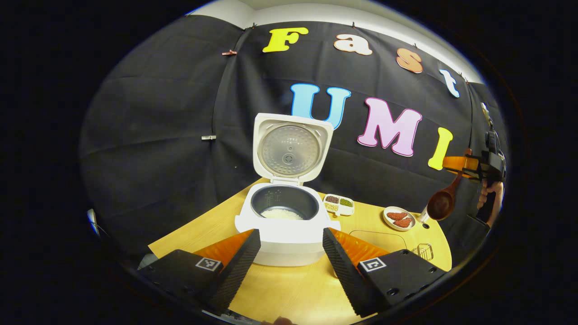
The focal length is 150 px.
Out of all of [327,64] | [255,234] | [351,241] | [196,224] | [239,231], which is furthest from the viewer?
[327,64]

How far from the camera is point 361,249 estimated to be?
0.293 ft

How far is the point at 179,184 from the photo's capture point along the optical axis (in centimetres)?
68.9

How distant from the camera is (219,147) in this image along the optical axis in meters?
0.895

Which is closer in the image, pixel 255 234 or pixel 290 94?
pixel 255 234

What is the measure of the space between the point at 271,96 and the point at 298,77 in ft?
0.682

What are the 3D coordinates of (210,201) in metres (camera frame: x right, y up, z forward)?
(-0.607, -0.306, 0.952)

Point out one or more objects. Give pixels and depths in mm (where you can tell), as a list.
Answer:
- rice cooker (287, 226): 260 mm
- wooden spoon (441, 202)
- counter (294, 288)

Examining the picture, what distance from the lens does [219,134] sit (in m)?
0.869

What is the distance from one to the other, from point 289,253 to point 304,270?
5.55 inches

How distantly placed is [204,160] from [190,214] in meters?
0.461

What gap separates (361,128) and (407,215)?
1.971 ft

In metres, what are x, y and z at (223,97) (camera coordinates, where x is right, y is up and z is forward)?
(-0.444, 0.526, 0.788)

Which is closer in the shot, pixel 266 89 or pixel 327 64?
pixel 327 64

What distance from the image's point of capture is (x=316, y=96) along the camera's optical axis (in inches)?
27.39

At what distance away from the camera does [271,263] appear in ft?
0.921

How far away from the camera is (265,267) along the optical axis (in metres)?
0.303

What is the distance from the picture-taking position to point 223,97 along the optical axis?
0.787 metres
